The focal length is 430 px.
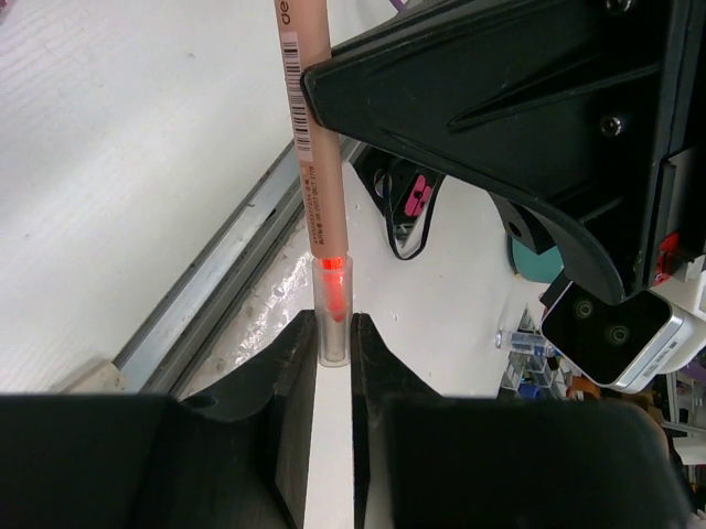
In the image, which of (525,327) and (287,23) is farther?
(525,327)

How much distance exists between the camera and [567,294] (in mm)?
191

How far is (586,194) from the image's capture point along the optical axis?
0.125 metres

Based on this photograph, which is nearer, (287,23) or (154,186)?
(287,23)

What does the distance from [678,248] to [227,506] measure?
5.84 inches

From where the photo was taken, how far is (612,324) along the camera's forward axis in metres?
0.172

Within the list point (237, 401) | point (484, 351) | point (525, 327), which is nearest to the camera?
point (237, 401)

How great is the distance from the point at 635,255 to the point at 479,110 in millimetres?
70

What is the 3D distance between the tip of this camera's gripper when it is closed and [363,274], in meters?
0.281

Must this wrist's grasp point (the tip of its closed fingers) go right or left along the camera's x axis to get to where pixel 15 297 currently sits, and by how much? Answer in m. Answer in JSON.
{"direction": "left", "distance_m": 0.164}

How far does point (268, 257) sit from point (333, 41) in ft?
0.669

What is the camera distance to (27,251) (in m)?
0.220

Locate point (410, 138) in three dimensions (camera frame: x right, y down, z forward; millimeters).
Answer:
(15, -32, 104)

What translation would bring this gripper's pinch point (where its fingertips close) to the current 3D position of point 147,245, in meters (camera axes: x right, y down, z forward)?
(-0.120, -0.033, 0.118)

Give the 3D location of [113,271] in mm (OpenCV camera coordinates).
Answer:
(-139, 0, 253)

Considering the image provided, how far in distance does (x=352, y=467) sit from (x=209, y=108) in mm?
352

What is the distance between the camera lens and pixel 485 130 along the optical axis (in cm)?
10.8

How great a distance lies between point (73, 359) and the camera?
23.9 cm

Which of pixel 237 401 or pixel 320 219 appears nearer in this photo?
pixel 237 401

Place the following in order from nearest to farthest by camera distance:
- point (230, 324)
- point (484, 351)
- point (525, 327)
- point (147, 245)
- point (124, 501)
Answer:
point (124, 501) → point (147, 245) → point (230, 324) → point (484, 351) → point (525, 327)

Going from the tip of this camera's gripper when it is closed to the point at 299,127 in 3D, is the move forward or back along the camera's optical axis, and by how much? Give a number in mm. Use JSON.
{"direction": "back", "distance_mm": 47}

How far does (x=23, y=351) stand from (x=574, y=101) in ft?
0.874

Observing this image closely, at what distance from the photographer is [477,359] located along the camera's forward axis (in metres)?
0.646

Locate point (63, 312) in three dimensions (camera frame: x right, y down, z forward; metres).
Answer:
(-0.156, 0.023, 0.234)

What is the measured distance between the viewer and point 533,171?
0.388ft

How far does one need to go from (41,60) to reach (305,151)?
0.205 m

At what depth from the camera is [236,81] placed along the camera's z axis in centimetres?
31.0
